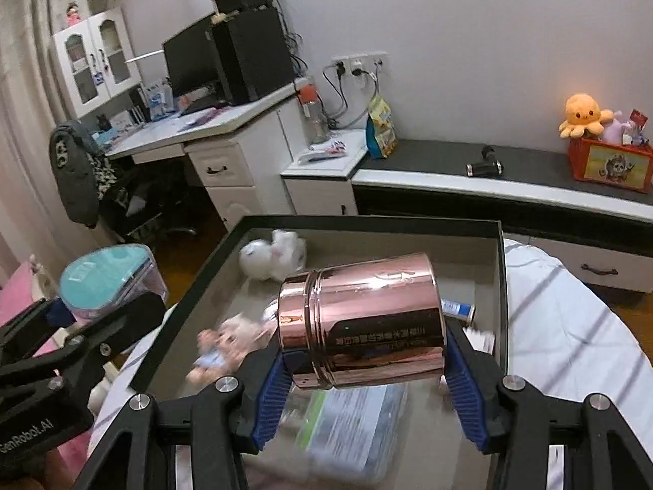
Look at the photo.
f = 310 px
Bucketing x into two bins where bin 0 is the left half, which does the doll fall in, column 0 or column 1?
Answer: column 0
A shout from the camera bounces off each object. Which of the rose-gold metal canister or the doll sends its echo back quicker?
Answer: the rose-gold metal canister
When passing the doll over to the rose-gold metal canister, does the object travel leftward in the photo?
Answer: no
